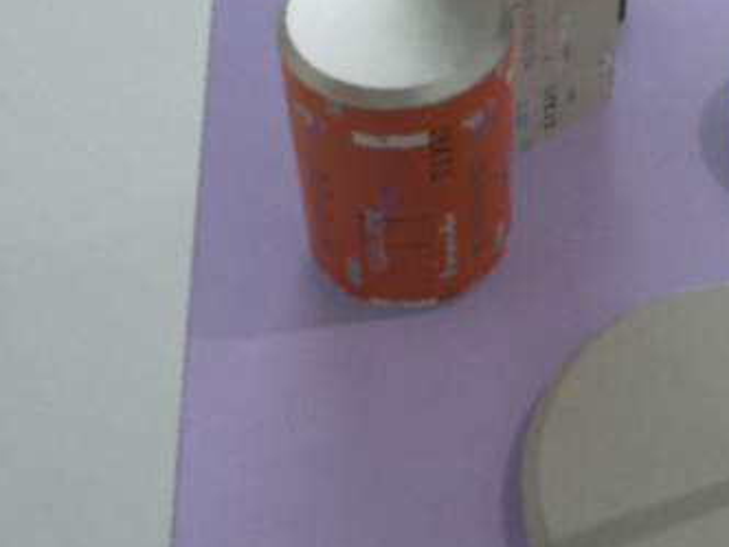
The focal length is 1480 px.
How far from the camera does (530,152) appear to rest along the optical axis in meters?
0.561

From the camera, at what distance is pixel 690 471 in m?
0.455

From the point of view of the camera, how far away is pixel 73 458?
1.362 meters

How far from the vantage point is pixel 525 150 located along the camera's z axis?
0.562m

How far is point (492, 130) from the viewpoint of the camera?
46.4 centimetres

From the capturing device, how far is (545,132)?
0.561m

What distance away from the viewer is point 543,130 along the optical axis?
1.835 feet

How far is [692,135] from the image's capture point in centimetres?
56.1

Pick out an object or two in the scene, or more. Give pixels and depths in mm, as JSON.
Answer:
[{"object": "can", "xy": [400, 119], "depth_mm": 439}]
